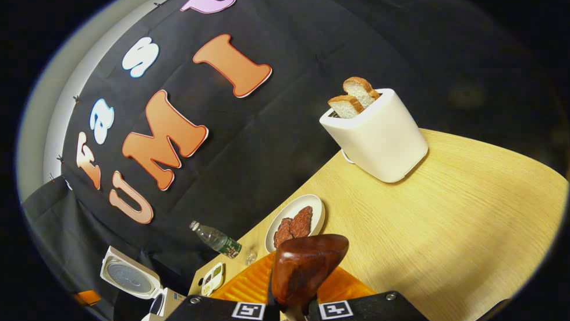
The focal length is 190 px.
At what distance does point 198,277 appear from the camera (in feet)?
2.268

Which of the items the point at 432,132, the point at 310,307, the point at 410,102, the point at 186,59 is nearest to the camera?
the point at 310,307

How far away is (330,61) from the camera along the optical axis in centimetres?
57.3

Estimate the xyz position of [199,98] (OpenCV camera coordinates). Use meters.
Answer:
(-0.305, -0.257, 0.589)

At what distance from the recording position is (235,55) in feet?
1.802

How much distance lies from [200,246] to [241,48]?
1.032m

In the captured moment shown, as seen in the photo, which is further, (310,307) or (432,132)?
(432,132)

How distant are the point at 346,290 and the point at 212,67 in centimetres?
73.1

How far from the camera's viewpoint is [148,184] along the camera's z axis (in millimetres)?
669

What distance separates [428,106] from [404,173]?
0.599 m

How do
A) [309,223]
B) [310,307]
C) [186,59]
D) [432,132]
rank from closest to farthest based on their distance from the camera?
[310,307] → [432,132] → [309,223] → [186,59]

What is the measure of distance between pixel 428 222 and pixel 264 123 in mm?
571

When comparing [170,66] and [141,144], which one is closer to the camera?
[170,66]

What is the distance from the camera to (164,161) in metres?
0.646

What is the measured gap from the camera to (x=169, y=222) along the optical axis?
749 millimetres

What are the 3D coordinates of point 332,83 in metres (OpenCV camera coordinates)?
(0.167, -0.312, 0.598)

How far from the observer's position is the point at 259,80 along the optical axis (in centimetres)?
58.5

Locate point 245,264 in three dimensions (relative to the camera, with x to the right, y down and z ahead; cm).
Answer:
(-12.1, 35.5, 47.4)

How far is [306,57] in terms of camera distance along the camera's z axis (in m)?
0.568

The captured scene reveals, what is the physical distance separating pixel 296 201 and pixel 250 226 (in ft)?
1.157

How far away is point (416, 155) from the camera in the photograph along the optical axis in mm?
270

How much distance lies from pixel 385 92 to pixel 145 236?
1.305 m

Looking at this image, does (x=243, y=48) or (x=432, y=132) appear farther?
(x=243, y=48)
